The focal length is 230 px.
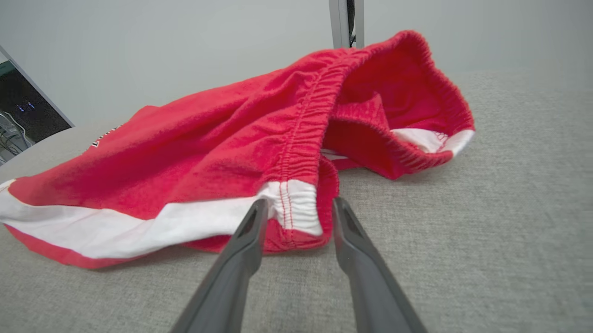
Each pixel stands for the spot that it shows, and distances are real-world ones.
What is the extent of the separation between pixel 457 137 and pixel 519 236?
57 mm

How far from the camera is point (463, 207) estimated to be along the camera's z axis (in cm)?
11.8

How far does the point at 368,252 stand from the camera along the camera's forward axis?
74mm

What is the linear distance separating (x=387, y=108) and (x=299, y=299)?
0.12 m

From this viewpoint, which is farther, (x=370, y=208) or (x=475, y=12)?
(x=475, y=12)

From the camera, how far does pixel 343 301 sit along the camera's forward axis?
99 mm

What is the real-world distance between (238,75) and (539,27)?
2.108 ft

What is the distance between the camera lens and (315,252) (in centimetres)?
11.6

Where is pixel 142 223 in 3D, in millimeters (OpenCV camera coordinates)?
(-94, 24, 138)

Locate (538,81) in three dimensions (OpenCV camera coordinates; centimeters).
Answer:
(22.8, -9.7, 20.2)

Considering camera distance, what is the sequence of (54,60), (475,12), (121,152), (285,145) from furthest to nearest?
(54,60) → (475,12) → (121,152) → (285,145)

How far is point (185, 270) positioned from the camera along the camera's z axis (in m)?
0.12

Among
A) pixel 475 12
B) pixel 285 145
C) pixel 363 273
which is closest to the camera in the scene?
pixel 363 273

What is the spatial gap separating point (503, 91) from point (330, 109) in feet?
0.65

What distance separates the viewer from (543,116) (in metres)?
0.16

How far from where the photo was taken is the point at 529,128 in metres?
0.15

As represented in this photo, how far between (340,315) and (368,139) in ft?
0.30

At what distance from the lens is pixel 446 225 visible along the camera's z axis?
0.11 metres

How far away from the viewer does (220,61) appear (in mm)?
571

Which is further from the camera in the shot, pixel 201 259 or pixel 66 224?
pixel 66 224

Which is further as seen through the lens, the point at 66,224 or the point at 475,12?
the point at 475,12

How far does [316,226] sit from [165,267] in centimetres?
9.4

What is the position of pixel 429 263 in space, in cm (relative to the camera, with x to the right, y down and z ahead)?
(6.1, 3.6, 10.2)
